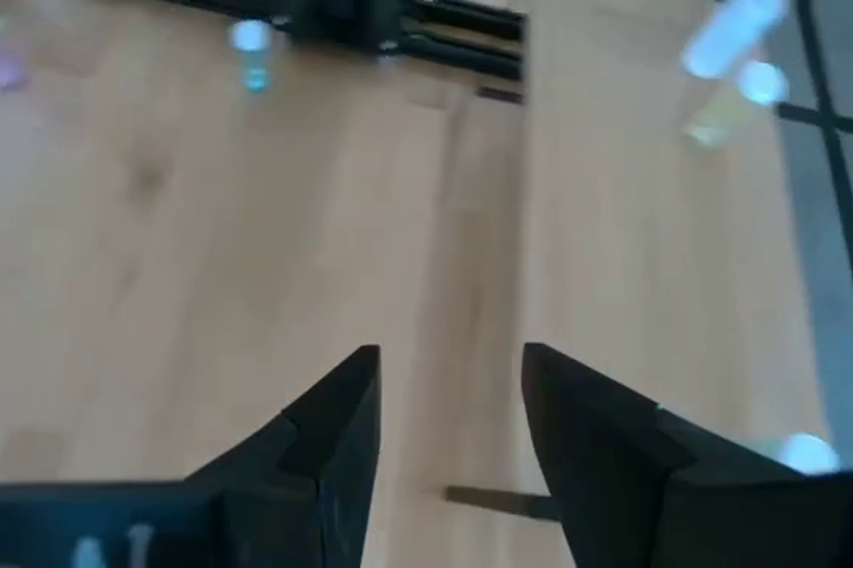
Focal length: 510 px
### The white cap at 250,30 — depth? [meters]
The depth is 0.438 meters.

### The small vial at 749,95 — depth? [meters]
The depth is 0.311 meters.

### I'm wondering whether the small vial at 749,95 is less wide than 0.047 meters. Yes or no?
Yes.

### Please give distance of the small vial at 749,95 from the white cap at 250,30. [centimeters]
It's about 38.4 centimeters.

